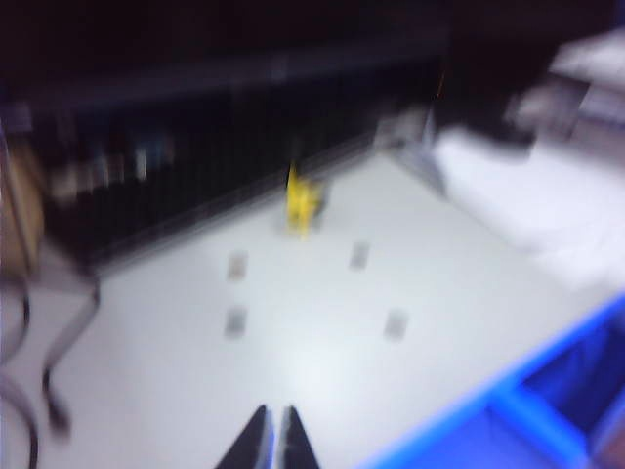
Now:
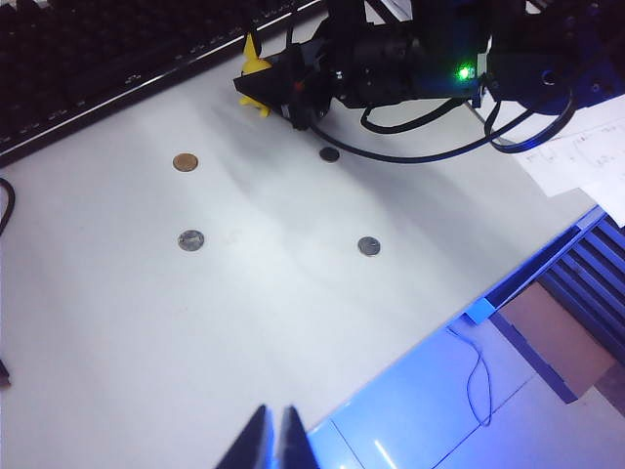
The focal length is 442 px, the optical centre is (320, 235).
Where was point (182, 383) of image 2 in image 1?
[216, 438]
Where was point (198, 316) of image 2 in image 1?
[236, 383]
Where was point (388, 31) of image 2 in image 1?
moved
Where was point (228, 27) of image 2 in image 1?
[276, 178]
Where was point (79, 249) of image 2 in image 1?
[146, 335]
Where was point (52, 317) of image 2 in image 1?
[116, 385]
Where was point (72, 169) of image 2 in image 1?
[150, 280]
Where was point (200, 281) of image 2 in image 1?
[240, 356]
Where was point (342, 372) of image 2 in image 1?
[366, 432]
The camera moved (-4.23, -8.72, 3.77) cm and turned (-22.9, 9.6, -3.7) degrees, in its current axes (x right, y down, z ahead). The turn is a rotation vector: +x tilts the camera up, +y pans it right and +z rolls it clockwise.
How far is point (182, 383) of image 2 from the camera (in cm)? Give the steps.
Same point in image 1: (216, 438)
Lens distortion: small
Corrected for the turn = (216, 438) rotated by (22.9, -9.6, 3.7) degrees = (140, 245)
Disparity in y = 245 - 383 = -138 px
Pixels from centre = 245 - 235 = 10 px
Depth = (focal length * move down - pixels from centre * move ahead) / disparity = (442 * (-8.72) - 10 * 3.77) / (-138) = (-3854.24 - 37.7) / (-138) = -3891.94 / (-138) = 28.2 cm
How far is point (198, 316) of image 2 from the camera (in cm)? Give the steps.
Same point in image 1: (236, 383)
Lens distortion: small
Corrected for the turn = (236, 383) rotated by (22.9, -9.6, 3.7) degrees = (157, 195)
Disparity in y = 195 - 316 = -121 px
Pixels from centre = 195 - 235 = -40 px
Depth = (focal length * move down - pixels from centre * move ahead) / disparity = (442 * (-8.72) - (-40) * 3.77) / (-121) = (-3854.24 - (-150.8)) / (-121) = -3703.44 / (-121) = 30.6 cm
